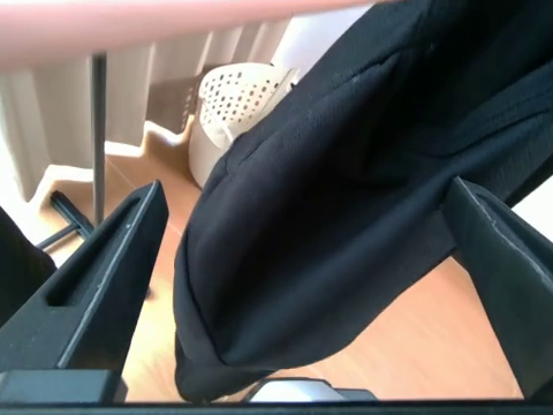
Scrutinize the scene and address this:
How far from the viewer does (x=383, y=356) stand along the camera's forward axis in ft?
3.939

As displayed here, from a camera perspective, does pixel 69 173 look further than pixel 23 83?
Yes

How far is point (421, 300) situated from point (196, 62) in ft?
3.670

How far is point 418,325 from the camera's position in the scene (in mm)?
1308

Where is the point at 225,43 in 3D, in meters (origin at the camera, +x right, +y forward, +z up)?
(-0.156, 1.142, 0.503)

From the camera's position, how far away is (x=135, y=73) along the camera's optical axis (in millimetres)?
946

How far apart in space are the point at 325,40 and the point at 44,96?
3.274 ft

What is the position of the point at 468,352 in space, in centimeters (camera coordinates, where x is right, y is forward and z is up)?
(68.8, 132.1, -51.9)

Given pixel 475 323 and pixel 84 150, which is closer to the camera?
pixel 84 150

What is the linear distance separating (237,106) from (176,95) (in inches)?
8.81

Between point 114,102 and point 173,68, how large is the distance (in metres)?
0.189

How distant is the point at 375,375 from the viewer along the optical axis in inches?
45.63

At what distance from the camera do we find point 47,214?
1.080 metres

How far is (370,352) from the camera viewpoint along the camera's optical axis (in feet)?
3.919

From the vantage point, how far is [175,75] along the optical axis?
107.9cm

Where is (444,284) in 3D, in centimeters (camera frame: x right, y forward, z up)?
(65.6, 144.9, -29.9)

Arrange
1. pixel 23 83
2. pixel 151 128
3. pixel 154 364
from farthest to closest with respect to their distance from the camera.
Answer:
pixel 151 128, pixel 154 364, pixel 23 83

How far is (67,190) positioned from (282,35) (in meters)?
0.981

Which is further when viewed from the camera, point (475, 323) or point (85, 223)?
point (475, 323)

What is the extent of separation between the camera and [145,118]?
114.6 centimetres

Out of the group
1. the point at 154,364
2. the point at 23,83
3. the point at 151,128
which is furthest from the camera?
the point at 151,128

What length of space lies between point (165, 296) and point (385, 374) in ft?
2.371

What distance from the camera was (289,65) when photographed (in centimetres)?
157.6
